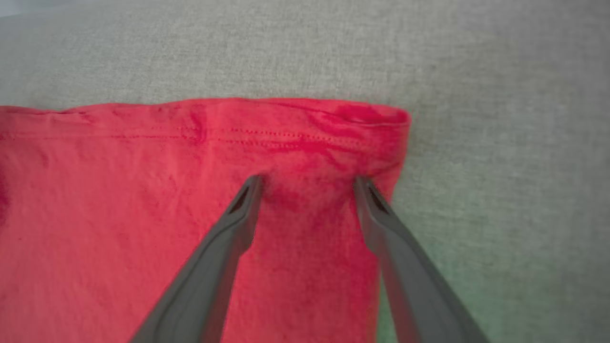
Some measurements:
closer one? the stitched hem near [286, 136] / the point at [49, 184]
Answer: the stitched hem near [286, 136]
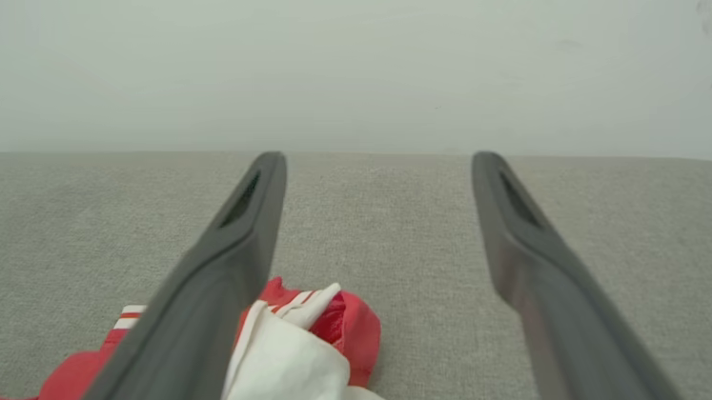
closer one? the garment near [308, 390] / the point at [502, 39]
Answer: the garment near [308, 390]
